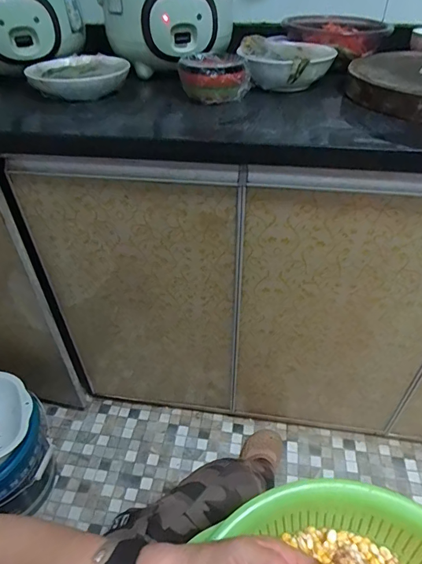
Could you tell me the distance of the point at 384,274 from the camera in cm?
67.2

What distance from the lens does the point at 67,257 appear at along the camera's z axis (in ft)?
2.58

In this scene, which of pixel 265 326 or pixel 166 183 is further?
pixel 265 326

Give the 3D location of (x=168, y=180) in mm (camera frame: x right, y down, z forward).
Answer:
(-69, -165, 622)

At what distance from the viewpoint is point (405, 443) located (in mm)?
1015

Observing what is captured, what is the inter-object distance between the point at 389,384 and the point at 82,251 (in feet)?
2.42

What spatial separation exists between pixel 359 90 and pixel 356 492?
1.928ft

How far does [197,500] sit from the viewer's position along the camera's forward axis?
51.3 centimetres

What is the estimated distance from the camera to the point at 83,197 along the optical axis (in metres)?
0.67

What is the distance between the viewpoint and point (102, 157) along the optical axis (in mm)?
631

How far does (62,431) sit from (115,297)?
20.27 inches

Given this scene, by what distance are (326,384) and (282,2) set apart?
35.71 inches

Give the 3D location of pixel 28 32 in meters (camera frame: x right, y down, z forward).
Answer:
(-0.338, -0.460, 0.707)

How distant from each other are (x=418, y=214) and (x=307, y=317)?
0.927 feet

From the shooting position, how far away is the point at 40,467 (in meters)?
0.88

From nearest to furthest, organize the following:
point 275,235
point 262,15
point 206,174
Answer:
point 206,174 → point 275,235 → point 262,15

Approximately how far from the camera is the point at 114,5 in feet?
2.38

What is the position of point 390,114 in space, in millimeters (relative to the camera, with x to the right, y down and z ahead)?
(280, -260, 596)

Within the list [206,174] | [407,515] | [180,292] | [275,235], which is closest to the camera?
[407,515]

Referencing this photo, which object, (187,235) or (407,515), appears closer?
(407,515)

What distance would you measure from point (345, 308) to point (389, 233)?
0.18 meters

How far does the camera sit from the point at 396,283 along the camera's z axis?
681 millimetres

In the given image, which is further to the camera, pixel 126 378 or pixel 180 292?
pixel 126 378
